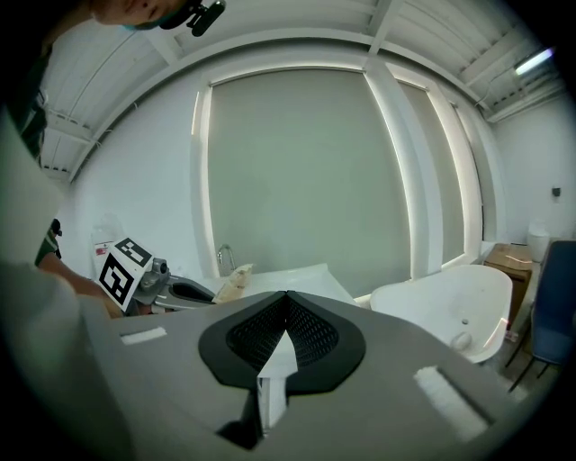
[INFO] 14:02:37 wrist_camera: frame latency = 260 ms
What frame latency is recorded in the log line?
The recorded frame latency is 260 ms.
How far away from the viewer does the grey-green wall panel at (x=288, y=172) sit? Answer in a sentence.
That's 89.1 cm.
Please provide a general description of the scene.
The image shows a wide-angle view of a bright room with white walls, a white beamed ceiling and tall windows covered by grey-green blinds. White basin-like fixtures stand near the windows, and a dark blue chair and a cardboard box are on the right. On the left, part of a person is visible near a device bearing black-and-white square markers.
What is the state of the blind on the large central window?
Fully lowered
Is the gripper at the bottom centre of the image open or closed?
The gripper appears to be closed, with its fingers meeting at the tip.
